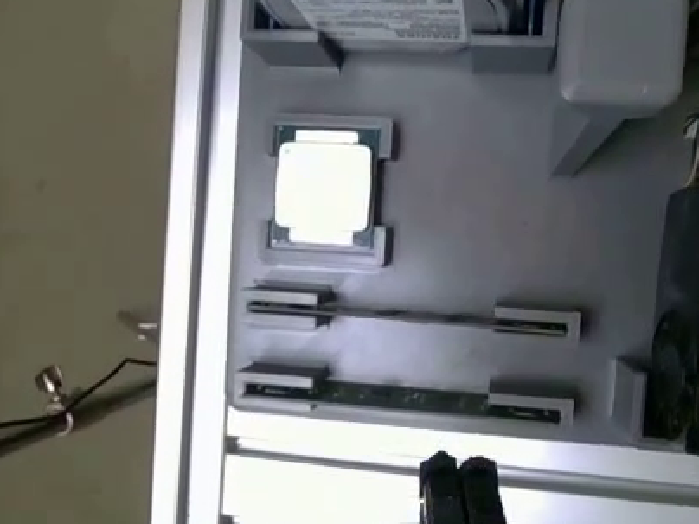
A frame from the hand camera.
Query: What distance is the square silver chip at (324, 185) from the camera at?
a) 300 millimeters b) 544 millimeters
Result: a) 300 millimeters
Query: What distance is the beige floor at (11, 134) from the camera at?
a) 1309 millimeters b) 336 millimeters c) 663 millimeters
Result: a) 1309 millimeters
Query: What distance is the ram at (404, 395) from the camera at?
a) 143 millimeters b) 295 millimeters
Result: b) 295 millimeters
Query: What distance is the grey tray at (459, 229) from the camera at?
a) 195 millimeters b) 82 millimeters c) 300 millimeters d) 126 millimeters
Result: c) 300 millimeters
